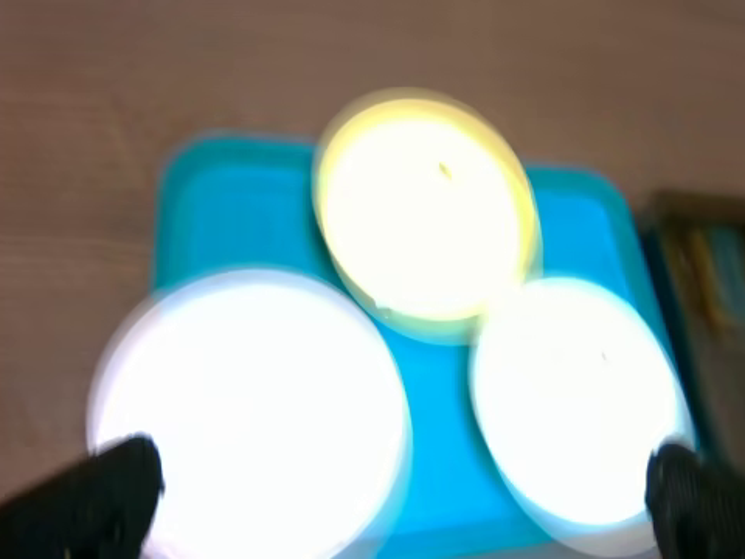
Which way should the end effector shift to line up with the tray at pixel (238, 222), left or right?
left
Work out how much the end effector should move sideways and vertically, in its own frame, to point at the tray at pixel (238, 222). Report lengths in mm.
128mm to the left and 59mm down
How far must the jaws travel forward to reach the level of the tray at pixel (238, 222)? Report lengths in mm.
297mm
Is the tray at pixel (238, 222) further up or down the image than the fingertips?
up
